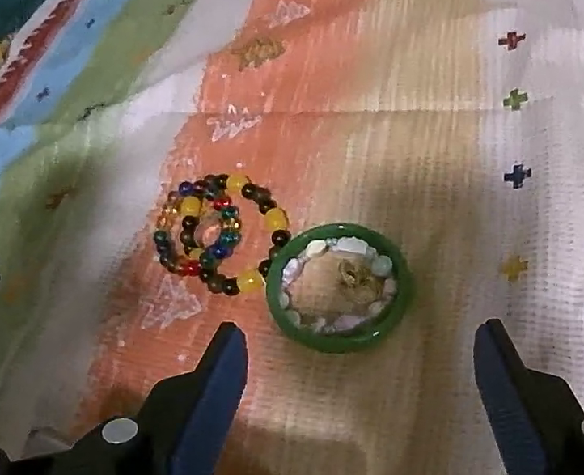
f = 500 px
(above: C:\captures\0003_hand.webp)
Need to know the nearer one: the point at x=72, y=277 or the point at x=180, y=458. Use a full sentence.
Weighing the point at x=72, y=277 against the point at x=180, y=458 for camera distance, the nearer is the point at x=180, y=458.
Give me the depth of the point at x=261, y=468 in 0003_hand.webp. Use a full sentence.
The point at x=261, y=468 in 0003_hand.webp has a depth from the camera of 22.1 cm.
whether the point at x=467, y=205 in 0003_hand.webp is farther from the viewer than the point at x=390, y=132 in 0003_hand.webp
Nope.
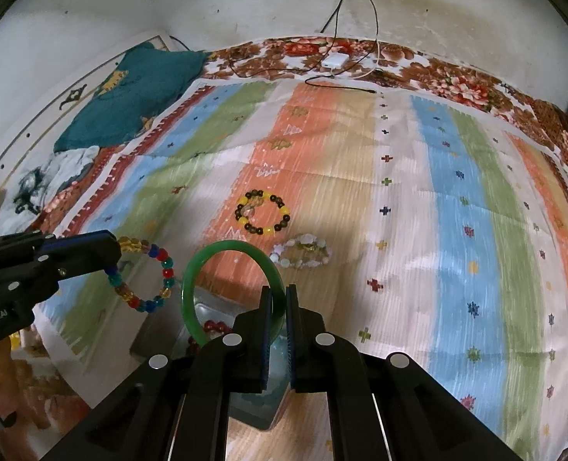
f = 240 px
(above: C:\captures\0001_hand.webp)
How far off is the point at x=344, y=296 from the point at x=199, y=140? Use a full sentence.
Measured point to point, the point at x=199, y=140 and the point at x=344, y=296 are 42.8 cm apart.
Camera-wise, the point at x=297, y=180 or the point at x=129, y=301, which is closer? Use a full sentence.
Looking at the point at x=297, y=180 and the point at x=129, y=301, what sits nearer the lens is the point at x=129, y=301.
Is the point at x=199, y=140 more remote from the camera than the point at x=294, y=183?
Yep.
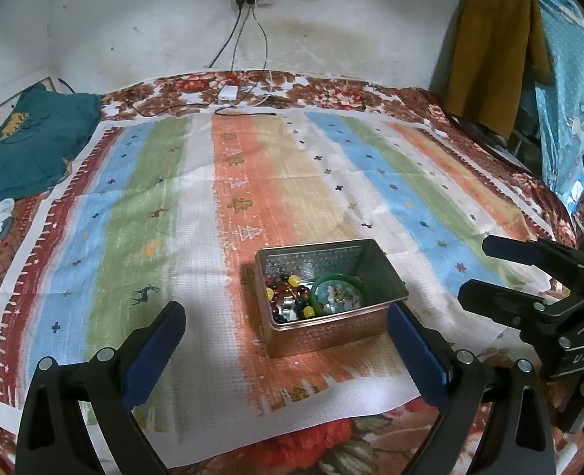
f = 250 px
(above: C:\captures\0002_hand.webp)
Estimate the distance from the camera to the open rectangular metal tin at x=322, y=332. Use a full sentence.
The scene depth at the open rectangular metal tin at x=322, y=332 is 21.6 cm.
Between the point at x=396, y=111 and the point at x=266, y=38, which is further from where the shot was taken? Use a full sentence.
Between the point at x=266, y=38 and the point at x=396, y=111, the one lying at greater depth is the point at x=396, y=111.
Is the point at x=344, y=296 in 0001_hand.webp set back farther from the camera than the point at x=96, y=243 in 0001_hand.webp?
Yep.
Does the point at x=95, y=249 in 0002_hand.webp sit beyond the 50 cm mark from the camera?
Nope.
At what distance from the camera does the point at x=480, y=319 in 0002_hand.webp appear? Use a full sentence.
In camera coordinates, the point at x=480, y=319 in 0002_hand.webp has a depth of 27.4 cm.
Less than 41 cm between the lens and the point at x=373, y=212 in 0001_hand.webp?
Yep.
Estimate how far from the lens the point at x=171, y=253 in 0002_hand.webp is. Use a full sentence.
Looking through the camera, the point at x=171, y=253 in 0002_hand.webp is about 30.8 cm away.
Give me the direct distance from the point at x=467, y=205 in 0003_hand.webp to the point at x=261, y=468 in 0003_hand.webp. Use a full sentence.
The 3D distance between the point at x=467, y=205 in 0003_hand.webp and the point at x=261, y=468 in 0003_hand.webp comes to 17.2 cm.
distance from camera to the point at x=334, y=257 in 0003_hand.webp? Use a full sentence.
The point at x=334, y=257 in 0003_hand.webp sits 26.6 cm from the camera.
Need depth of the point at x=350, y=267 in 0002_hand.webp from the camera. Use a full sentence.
From where the picture was taken, the point at x=350, y=267 in 0002_hand.webp is about 30.9 cm away.
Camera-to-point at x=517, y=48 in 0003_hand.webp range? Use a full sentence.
By my estimate, the point at x=517, y=48 in 0003_hand.webp is 29.7 cm from the camera.
